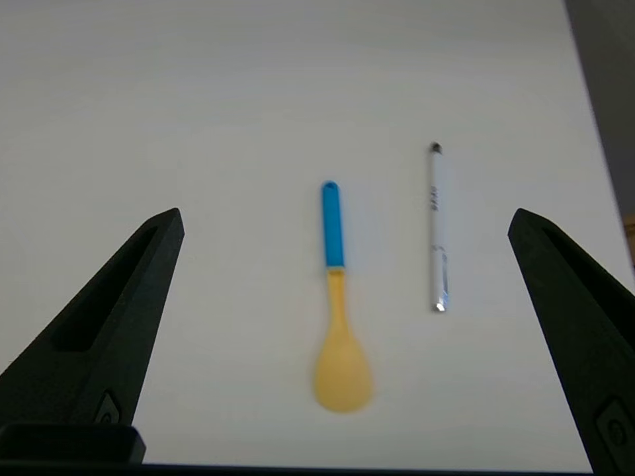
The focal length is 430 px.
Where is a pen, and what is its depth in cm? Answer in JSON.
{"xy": [436, 229], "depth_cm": 38.5}
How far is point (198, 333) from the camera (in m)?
0.374
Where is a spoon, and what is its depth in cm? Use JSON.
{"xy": [335, 297], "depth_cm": 36.8}
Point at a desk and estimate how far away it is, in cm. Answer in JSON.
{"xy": [79, 100], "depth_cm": 46.7}
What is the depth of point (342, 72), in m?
0.451
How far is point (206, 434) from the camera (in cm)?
34.6
